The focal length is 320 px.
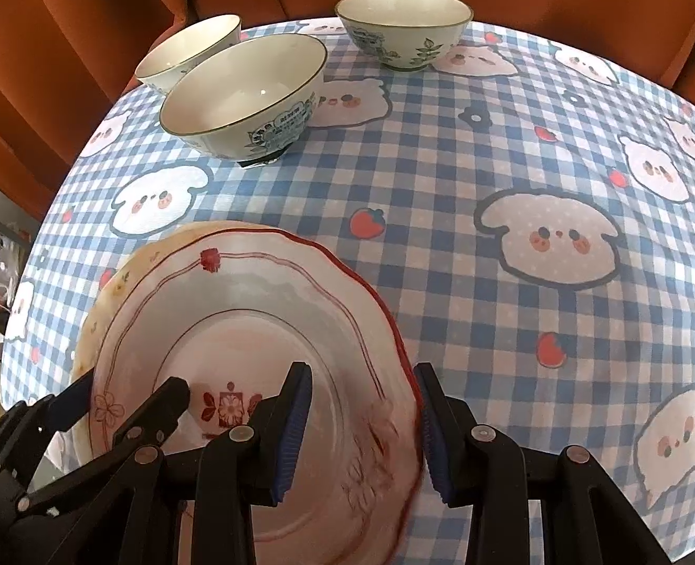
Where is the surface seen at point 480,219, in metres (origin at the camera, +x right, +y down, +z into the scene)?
(0.088, -0.043, 0.200)

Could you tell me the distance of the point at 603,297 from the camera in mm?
170

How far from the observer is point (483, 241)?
0.638ft

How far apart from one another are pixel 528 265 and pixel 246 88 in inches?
10.06

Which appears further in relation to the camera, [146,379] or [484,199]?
[484,199]

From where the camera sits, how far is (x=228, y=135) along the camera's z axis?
169 millimetres

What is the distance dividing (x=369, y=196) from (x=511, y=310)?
0.390ft

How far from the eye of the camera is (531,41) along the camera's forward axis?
27.8 centimetres

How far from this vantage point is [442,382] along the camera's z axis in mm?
167

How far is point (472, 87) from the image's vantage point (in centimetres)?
25.2

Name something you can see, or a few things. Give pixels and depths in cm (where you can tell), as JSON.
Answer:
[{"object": "red plate", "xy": [256, 318], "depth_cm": 14.2}, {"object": "cream plate", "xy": [115, 286]}]

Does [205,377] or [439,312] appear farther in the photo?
[439,312]

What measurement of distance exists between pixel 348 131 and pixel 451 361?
191 mm

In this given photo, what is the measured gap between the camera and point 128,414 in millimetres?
135

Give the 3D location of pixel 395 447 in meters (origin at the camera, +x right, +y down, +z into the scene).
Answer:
(0.015, 0.053, 0.094)

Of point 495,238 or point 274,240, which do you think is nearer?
point 274,240

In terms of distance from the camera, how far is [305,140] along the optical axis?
244mm

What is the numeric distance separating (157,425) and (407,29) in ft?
0.98
